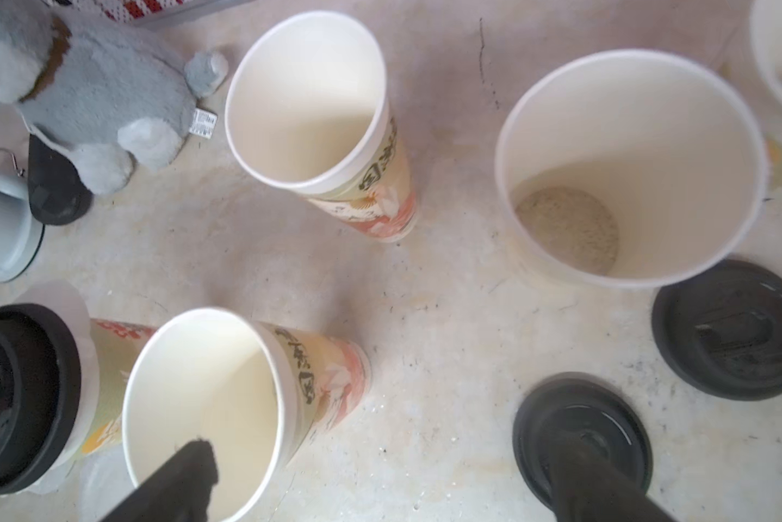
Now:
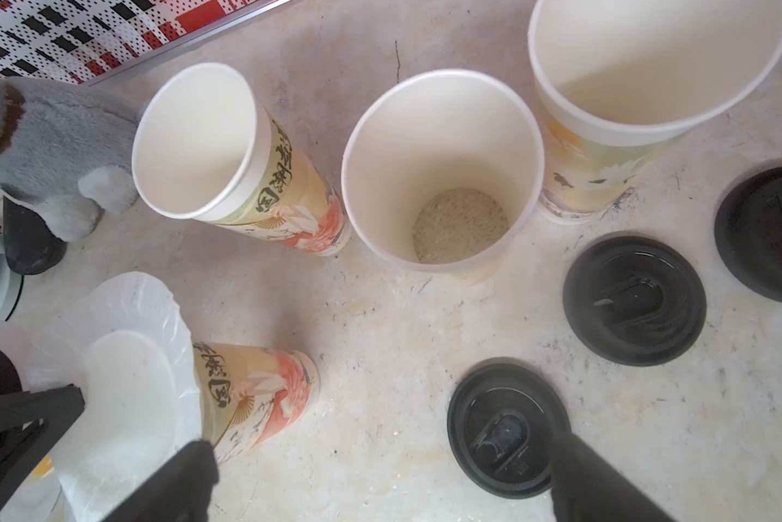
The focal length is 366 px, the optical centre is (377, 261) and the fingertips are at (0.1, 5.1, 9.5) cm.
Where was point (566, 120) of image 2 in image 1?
[776, 122]
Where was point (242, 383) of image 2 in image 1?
[322, 377]
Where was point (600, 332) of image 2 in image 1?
[694, 359]
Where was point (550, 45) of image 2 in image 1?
[773, 28]
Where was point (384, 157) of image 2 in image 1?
[527, 142]
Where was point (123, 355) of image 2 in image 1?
[197, 333]
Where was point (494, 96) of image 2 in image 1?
[692, 86]
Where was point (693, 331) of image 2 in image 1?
out of view
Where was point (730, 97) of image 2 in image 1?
out of view
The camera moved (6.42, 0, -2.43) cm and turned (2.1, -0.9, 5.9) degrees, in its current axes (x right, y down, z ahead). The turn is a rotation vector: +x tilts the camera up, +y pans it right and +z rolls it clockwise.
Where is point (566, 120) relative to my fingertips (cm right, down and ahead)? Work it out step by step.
Same point in image 1: (776, 122)
Lens distortion: small
Corrected for the turn = (776, 122) rotated by (-2.1, 0.9, -5.9) degrees = (767, 95)
Disparity in x = 767 - 566 = 201 px
Pixels from centre = 767 - 377 = 390 px
Depth = (focal length × move right - pixels from centre × move ahead) / disparity = (366 × 6.42 - 390 × (-2.43)) / 201 = (2349.72 - (-947.7)) / 201 = 3297.42 / 201 = 16.4 cm
Right of the camera ≈ 8.4 cm
Down from the camera ≈ -5.9 cm
Offset = (right, down, depth) - fingertips = (8.4, -5.9, 16.4) - (0.1, 5.1, 9.5) = (8.3, -11.0, 6.9) cm
Is that point where the fingertips would close? no
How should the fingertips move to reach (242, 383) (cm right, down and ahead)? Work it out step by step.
Same point in image 1: (322, 377)
Lens distortion: small
Corrected for the turn = (322, 377) rotated by (-2.1, 0.9, -5.9) degrees = (340, 396)
Disparity in x = 340 - 242 = 98 px
Pixels from centre = 340 - 377 = -37 px
Depth = (focal length × move right - pixels from centre × move ahead) / disparity = (366 × 6.42 - (-37) × (-2.43)) / 98 = (2349.72 - 89.91) / 98 = 2259.81 / 98 = 23.1 cm
Right of the camera ≈ -8.5 cm
Down from the camera ≈ 7.2 cm
Offset = (right, down, depth) - fingertips = (-8.5, 7.2, 23.1) - (0.1, 5.1, 9.5) = (-8.6, 2.1, 13.6) cm
Is that point where the fingertips would close? no
